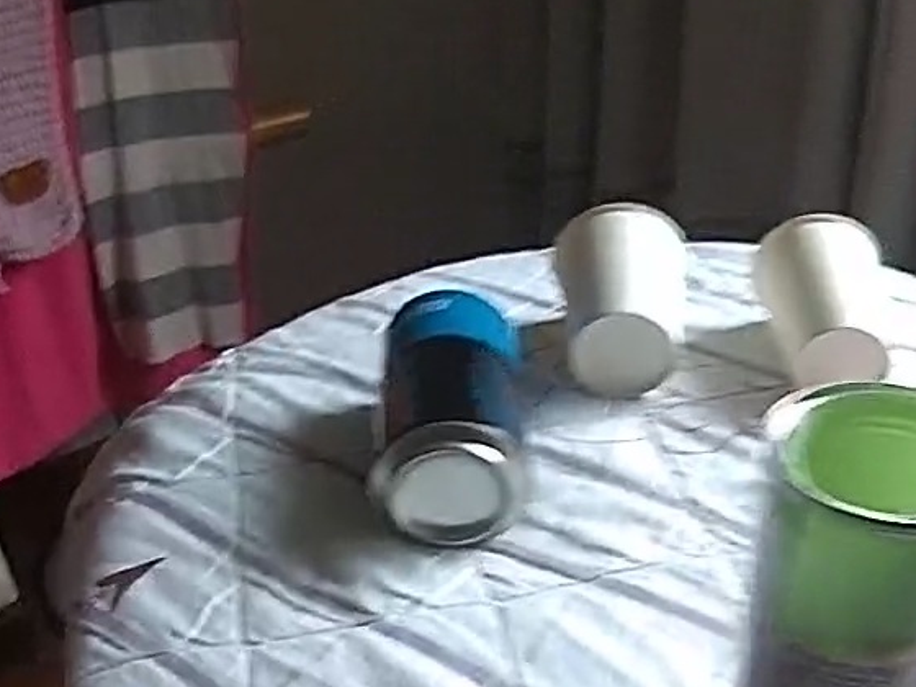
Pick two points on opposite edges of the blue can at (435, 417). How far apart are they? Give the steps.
Physical size ≈ 5.5 cm
Edge pixels: (378, 417), (520, 417)
Apparent size = 520 - 378 = 142 px
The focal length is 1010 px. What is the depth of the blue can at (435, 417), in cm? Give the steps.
Depth = focal length × physical size / apparent size = 1010 × 5.5 / 142 = 39.1 cm
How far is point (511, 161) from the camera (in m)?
1.571
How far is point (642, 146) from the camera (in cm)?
130.7
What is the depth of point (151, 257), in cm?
105.2
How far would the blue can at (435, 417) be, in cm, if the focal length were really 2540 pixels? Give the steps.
Depth = focal length × physical size / apparent size = 2540 × 5.5 / 142 = 98.4 cm
